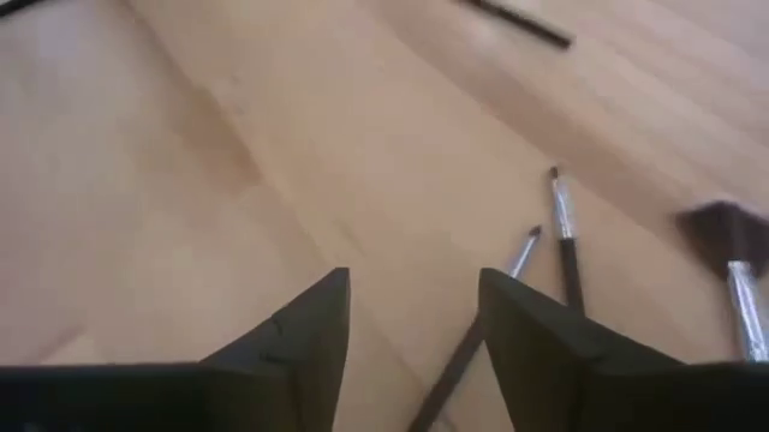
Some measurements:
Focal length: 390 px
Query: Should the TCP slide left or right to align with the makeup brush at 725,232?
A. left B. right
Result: B
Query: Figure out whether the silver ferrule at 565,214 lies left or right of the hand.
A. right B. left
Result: A
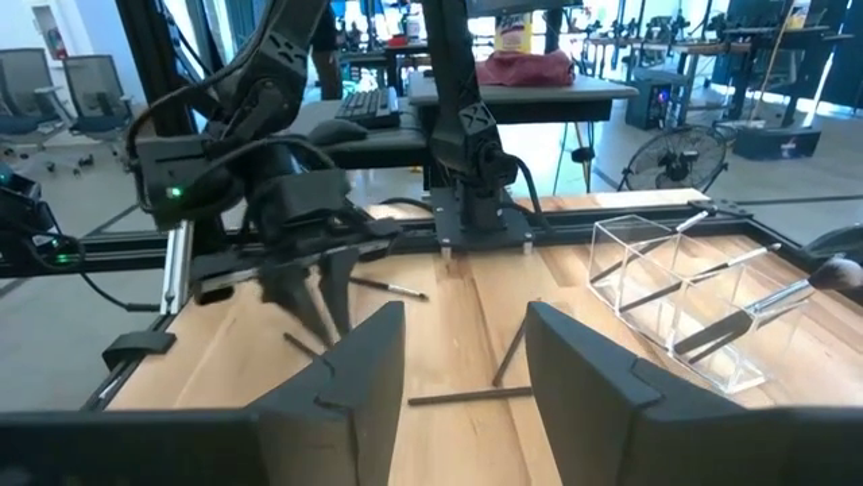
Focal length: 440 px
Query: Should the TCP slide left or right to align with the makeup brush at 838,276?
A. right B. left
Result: A
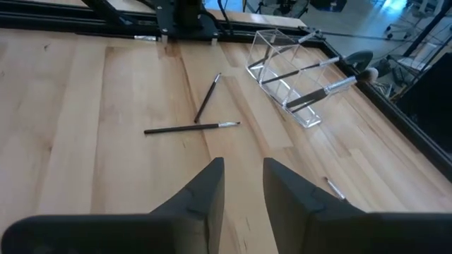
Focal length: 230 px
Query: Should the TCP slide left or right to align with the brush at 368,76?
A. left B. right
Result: B
